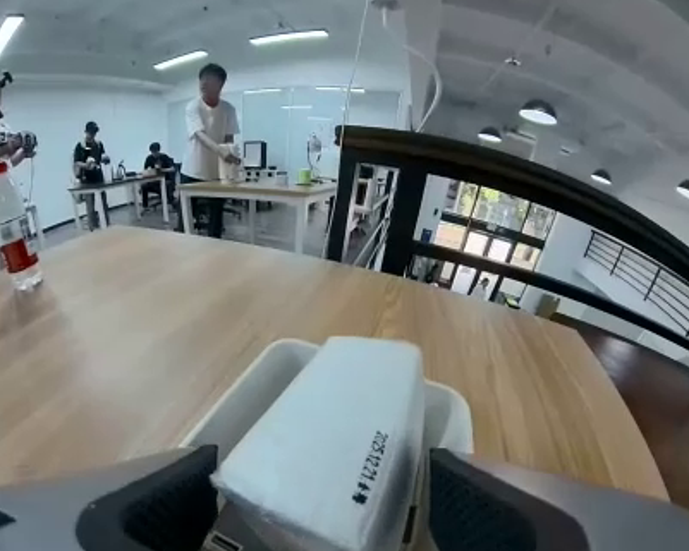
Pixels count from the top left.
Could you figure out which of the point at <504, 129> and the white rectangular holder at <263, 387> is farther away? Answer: The point at <504, 129>.
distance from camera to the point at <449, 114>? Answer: Around 506.8 cm.
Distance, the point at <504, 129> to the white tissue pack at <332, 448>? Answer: Around 663.3 cm.
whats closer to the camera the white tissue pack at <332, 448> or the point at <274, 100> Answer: The white tissue pack at <332, 448>.
